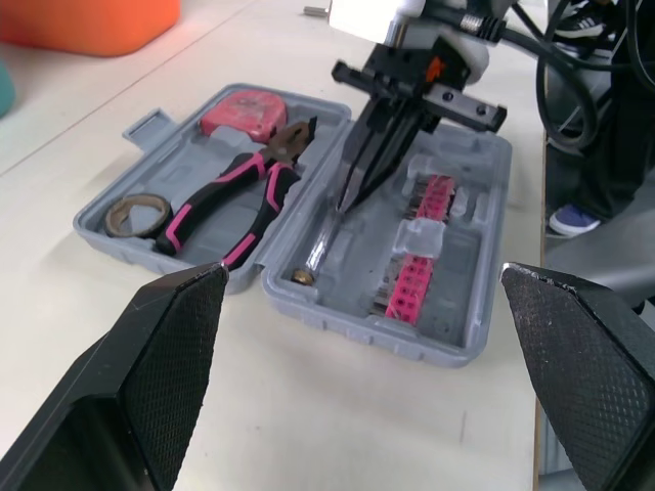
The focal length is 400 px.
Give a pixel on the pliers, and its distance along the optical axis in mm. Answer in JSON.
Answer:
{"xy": [208, 198], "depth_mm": 256}

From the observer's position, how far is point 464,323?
0.698 ft

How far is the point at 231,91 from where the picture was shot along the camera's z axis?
34.8cm

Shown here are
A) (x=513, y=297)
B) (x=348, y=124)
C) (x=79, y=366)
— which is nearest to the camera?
(x=79, y=366)

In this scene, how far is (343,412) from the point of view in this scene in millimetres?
184

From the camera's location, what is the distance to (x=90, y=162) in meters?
0.303

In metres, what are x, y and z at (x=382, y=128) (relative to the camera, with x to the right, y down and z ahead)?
(0.030, -0.066, 0.230)

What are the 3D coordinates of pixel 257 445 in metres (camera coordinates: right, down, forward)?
(-0.031, 0.087, 0.174)

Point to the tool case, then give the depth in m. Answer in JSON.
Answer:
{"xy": [450, 349], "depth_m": 0.186}

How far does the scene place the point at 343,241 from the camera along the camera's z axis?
9.67 inches

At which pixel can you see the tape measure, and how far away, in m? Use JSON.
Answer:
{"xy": [247, 112], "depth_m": 0.324}

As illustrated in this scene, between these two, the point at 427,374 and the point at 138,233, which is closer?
the point at 427,374

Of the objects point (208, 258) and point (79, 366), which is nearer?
point (79, 366)

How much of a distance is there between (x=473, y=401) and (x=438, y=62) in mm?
170

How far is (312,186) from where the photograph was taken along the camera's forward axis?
266 millimetres

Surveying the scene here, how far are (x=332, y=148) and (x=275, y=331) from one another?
0.148 m

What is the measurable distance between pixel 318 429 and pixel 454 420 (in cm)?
6.2

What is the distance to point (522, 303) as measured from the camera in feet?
0.308

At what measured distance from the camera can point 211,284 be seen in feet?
0.292

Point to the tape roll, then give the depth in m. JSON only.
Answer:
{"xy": [136, 214], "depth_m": 0.257}

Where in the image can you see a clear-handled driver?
(319, 247)

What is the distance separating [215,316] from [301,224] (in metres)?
0.152

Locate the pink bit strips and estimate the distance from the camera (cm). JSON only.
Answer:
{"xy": [415, 277], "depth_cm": 22.0}
